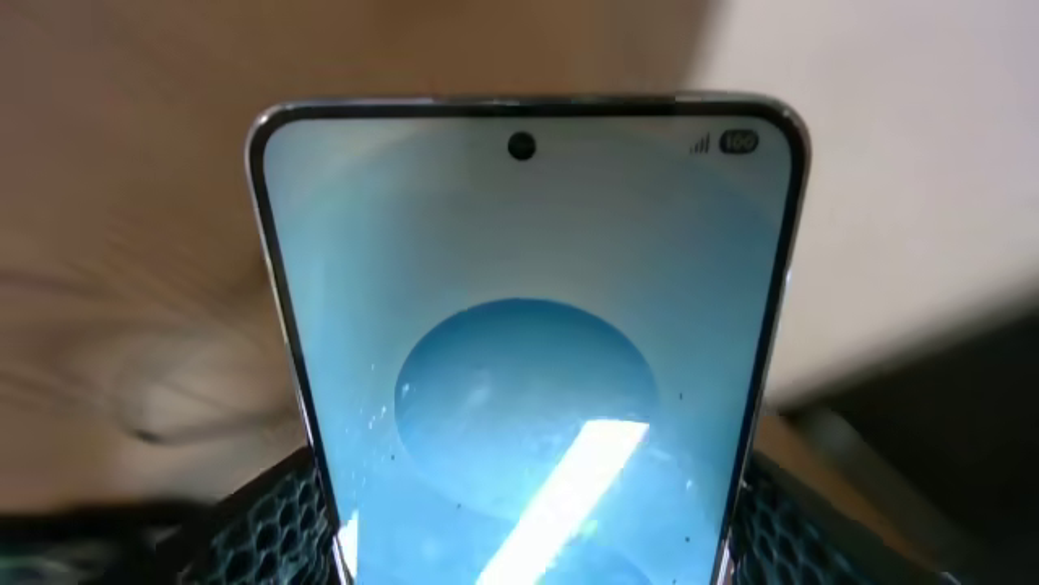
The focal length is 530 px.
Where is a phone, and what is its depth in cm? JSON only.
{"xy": [528, 246], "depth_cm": 7.3}
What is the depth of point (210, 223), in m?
0.317
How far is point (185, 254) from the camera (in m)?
0.322
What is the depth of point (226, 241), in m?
0.336
